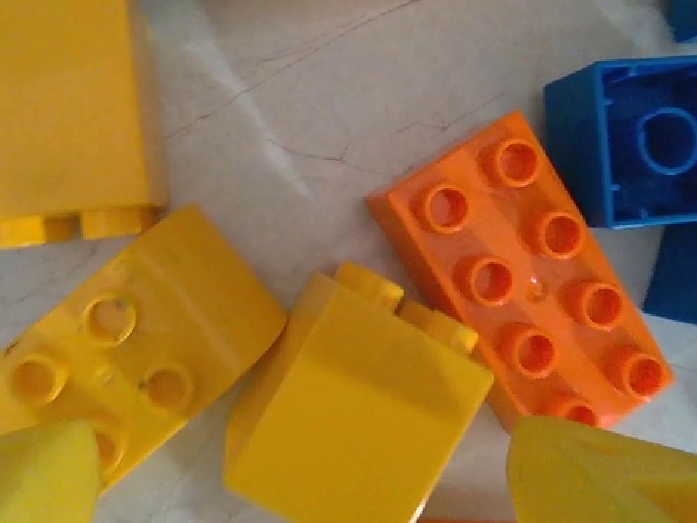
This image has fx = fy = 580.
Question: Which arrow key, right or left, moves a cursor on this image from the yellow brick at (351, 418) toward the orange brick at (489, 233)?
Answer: right

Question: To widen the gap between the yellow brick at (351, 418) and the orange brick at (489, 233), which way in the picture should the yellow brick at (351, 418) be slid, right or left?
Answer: left

